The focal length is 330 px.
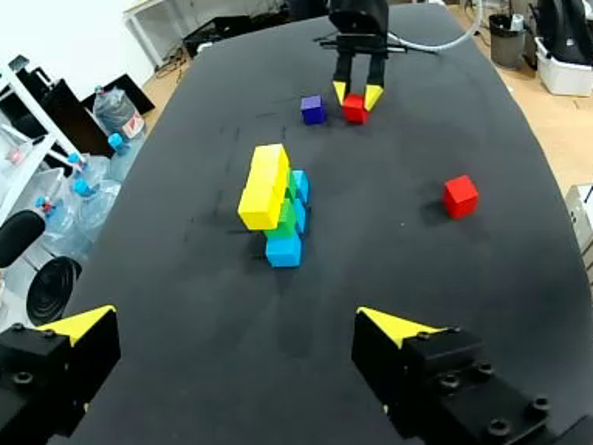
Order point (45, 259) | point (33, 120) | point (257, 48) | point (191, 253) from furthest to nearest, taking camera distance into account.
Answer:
point (33, 120)
point (45, 259)
point (257, 48)
point (191, 253)

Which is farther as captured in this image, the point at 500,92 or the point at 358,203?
the point at 500,92

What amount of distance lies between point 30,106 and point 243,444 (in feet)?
5.481

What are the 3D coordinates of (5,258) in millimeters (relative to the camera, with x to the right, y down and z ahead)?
(-1093, 172, 875)

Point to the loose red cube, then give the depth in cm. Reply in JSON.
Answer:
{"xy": [462, 196], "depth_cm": 31.7}

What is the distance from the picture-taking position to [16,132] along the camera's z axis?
52.76 inches

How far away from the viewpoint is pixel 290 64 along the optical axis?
2.031 feet

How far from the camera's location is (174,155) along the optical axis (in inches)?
21.15

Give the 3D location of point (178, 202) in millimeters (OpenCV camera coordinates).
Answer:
(-175, -29, 464)

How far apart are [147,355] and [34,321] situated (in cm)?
95.8

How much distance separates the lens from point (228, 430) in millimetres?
266

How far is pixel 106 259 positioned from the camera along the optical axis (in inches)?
17.01

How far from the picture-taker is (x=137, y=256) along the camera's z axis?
422 mm

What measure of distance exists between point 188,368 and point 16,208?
5.363ft

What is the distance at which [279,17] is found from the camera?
104.51 inches

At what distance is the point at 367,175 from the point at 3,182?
1.513 meters

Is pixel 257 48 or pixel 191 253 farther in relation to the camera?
pixel 257 48

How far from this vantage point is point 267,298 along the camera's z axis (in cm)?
34.4
